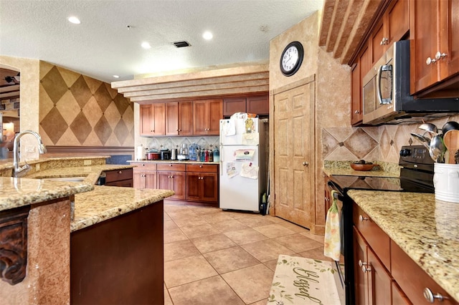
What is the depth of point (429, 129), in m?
1.151
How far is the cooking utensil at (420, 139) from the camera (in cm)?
121.1
